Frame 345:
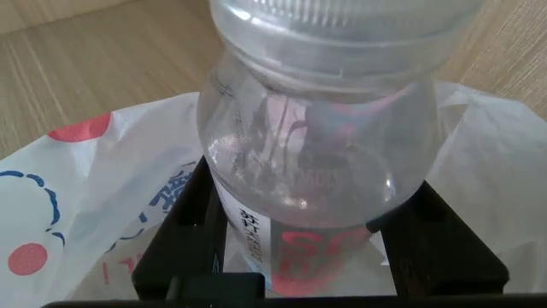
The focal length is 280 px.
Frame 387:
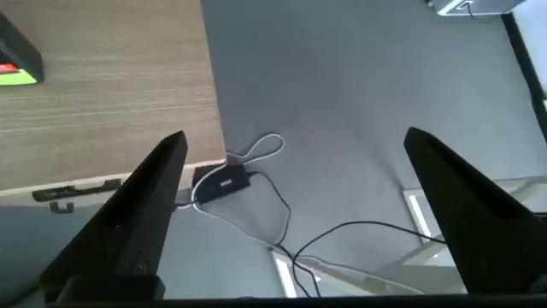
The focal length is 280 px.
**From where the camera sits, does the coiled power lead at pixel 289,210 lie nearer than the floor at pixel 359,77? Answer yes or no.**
Yes.

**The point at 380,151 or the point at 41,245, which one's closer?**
The point at 41,245.

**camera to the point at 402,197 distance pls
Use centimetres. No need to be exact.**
131 cm.

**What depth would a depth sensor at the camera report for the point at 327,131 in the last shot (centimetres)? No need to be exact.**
123 cm.

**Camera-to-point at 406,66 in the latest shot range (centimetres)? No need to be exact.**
143 cm.

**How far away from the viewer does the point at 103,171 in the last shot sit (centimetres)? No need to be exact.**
33 cm.

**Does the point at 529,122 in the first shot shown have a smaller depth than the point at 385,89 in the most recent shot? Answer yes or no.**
Yes.

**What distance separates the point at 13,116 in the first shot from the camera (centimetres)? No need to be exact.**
24 cm.

